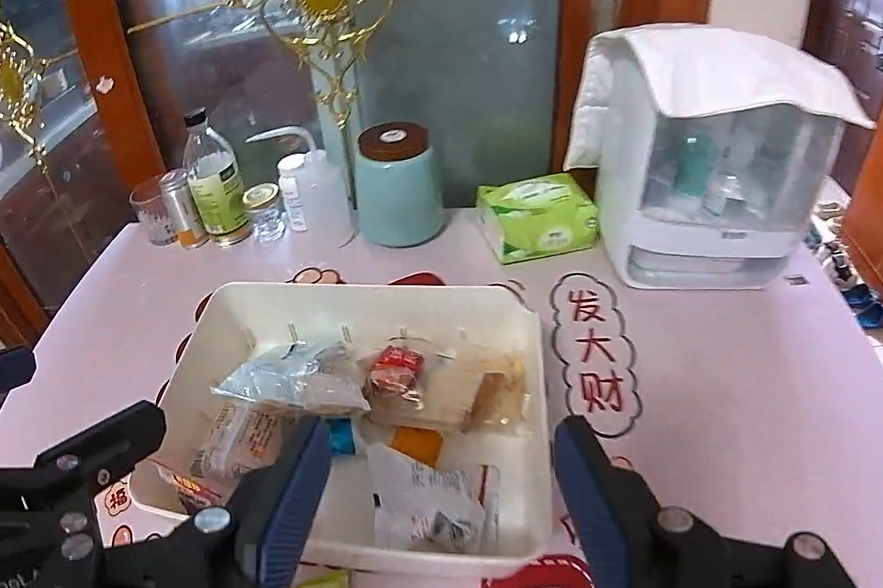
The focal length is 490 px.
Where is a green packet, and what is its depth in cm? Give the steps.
Position in the image: (548, 215)
Opposite edges: (531, 179), (544, 256)
Size in pixels = sqrt((544 - 531)^2 + (256 - 179)^2) = 78 px
Physical size: about 9.7 cm
Depth = focal length * physical size / size in pixels = 490 * 9.7 / 78 = 60.9 cm
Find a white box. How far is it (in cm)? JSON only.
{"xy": [248, 315], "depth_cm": 48.5}
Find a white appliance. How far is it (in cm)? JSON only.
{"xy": [710, 133], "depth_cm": 41.6}
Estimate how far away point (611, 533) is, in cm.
7.8
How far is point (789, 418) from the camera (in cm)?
40.4
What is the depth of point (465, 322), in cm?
46.6
